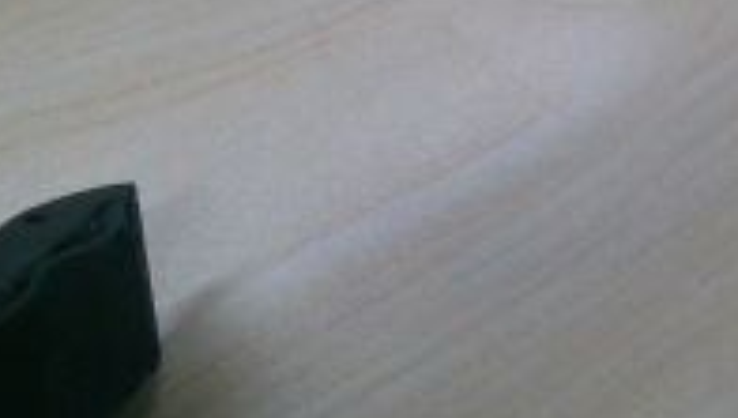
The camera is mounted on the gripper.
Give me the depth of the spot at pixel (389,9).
~12.0 centimeters.
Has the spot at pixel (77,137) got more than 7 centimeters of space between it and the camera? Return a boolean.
True
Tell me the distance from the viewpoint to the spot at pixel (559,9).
~11.7 centimeters.
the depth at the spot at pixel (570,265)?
~10.1 centimeters.
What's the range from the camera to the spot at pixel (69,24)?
~12.5 centimeters.
